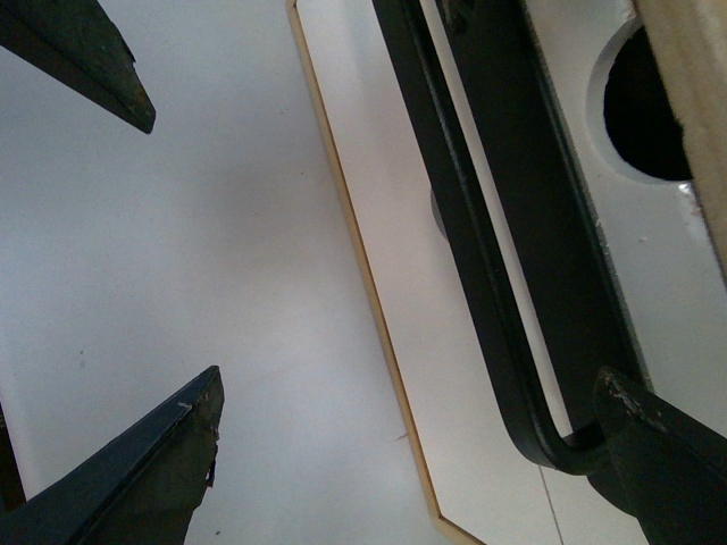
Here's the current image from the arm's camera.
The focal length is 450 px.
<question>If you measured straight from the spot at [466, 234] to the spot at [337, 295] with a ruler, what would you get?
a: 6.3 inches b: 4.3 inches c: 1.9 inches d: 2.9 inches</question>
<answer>a</answer>
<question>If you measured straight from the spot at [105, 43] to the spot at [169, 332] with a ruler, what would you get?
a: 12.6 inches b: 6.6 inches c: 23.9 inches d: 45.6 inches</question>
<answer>b</answer>
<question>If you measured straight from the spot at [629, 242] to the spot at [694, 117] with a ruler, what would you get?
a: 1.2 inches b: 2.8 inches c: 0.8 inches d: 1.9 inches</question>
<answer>a</answer>
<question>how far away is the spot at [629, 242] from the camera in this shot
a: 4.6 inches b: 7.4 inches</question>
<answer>a</answer>
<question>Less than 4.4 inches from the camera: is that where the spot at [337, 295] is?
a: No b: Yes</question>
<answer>a</answer>
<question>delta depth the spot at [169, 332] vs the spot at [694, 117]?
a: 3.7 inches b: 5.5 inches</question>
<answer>b</answer>
